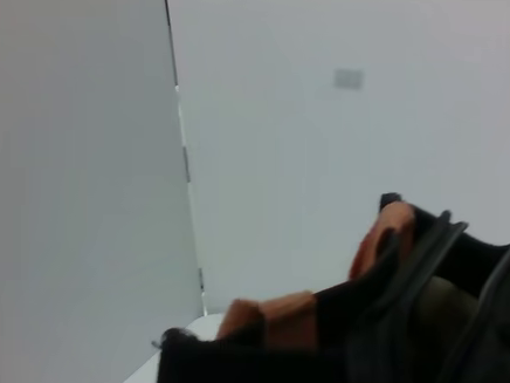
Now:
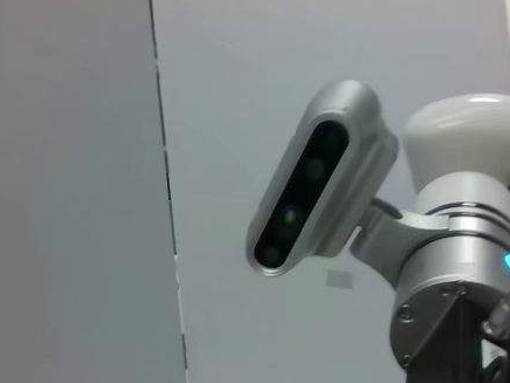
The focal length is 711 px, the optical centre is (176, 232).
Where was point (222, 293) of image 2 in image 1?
[224, 99]
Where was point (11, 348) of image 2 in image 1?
[6, 148]
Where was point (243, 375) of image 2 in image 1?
[246, 182]
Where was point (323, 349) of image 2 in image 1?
[327, 152]
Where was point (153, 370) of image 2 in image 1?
[155, 179]
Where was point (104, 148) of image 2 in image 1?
out of view
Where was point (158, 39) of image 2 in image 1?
out of view
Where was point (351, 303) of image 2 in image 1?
[357, 103]
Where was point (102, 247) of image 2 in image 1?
[95, 48]
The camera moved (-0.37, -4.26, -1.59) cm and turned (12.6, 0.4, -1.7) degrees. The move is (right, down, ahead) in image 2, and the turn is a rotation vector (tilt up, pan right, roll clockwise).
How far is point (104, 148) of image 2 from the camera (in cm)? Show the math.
In image 1: out of view, so can't triangulate
Depth by eye ≈ 79.3 cm
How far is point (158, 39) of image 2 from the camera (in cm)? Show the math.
In image 1: out of view, so can't triangulate
Depth by eye ≈ 91.8 cm
